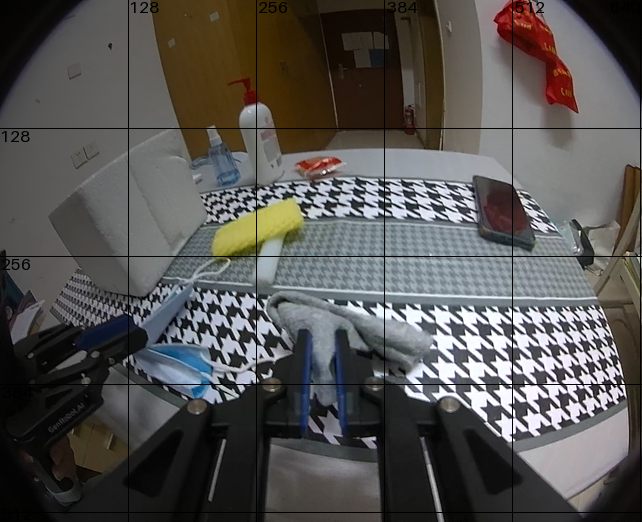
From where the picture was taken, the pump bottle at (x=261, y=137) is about 34.4 cm away.
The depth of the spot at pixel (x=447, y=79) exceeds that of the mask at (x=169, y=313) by 97.0 cm.
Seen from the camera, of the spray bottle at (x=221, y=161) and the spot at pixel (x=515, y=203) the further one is the spray bottle at (x=221, y=161).
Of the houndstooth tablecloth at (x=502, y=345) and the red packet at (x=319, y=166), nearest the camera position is the houndstooth tablecloth.
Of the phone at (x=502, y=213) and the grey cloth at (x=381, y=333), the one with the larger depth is the phone.
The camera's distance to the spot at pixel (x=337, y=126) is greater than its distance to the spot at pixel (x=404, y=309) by 314.9 cm.
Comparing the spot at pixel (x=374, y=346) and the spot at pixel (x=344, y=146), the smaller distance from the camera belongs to the spot at pixel (x=374, y=346).
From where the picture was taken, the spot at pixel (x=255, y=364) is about 17.5 cm away.
